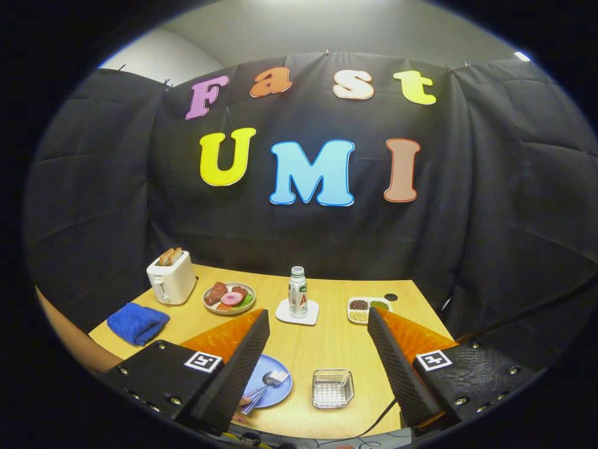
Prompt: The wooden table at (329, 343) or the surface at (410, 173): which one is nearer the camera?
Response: The wooden table at (329, 343).

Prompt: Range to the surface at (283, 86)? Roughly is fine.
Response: Around 76 centimetres.

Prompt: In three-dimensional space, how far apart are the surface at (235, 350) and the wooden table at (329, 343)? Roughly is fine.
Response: Around 53 centimetres.

